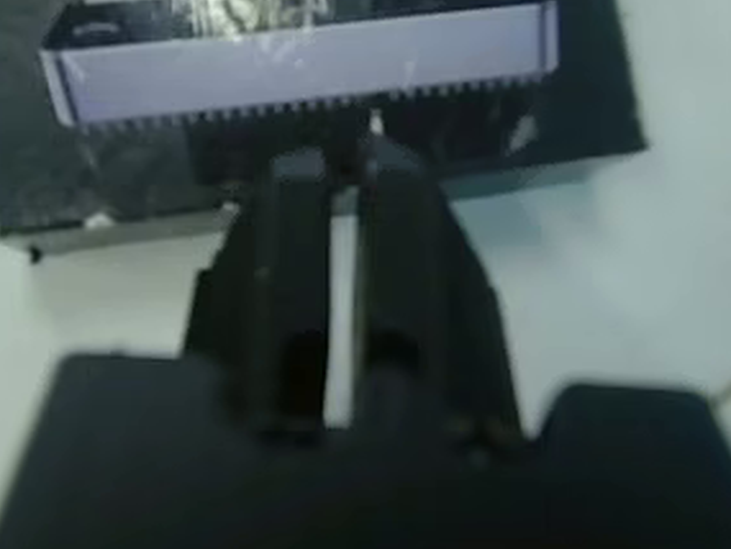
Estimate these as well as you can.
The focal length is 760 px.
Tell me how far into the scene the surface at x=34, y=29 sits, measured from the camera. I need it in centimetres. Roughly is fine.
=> Around 12 centimetres.
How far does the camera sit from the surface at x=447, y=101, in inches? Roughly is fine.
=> I'd say 5 inches.
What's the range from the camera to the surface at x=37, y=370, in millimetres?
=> Roughly 142 millimetres.
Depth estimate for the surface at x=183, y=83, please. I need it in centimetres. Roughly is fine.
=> Around 12 centimetres.
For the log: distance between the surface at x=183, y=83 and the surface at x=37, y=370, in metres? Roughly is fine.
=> About 0.06 metres.
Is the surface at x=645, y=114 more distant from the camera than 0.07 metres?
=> Yes
